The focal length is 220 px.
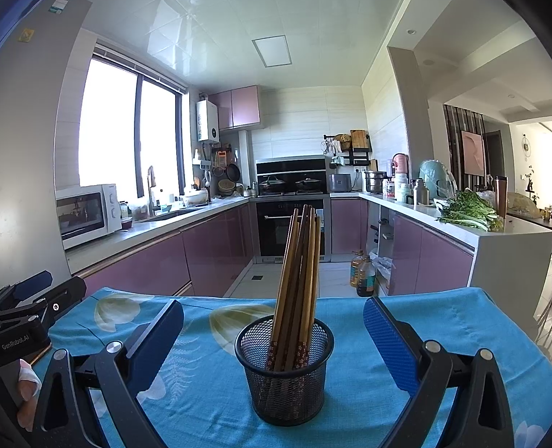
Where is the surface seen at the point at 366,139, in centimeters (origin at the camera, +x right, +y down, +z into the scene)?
(112.8, -107.4, 248.6)

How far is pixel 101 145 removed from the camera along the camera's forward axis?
1121 millimetres

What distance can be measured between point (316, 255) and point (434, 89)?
128.40 inches

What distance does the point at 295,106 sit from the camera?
260.5 cm

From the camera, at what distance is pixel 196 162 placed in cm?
221.2

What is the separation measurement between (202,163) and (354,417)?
8.111ft

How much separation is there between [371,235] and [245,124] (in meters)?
1.890

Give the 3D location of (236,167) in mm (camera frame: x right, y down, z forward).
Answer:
(-514, -743, 2805)

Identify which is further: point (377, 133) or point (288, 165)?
point (288, 165)

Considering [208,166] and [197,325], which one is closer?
[197,325]

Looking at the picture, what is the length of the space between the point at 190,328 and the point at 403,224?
1138 mm

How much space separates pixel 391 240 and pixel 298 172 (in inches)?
54.83

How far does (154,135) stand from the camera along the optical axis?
1.762 meters

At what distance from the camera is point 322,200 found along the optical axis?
2.258m

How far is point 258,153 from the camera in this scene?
110.06 inches

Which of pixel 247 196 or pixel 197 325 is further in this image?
pixel 247 196

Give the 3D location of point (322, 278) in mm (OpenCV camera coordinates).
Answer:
(437, 509, 1999)

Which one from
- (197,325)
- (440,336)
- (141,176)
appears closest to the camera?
(440,336)

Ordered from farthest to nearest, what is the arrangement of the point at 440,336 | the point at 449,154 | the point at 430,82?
the point at 449,154, the point at 430,82, the point at 440,336

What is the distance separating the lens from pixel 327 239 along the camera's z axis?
2.326 m

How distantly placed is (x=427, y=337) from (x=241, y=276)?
1.972 meters

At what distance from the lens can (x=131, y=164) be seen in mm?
1470

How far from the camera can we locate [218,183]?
2701 mm
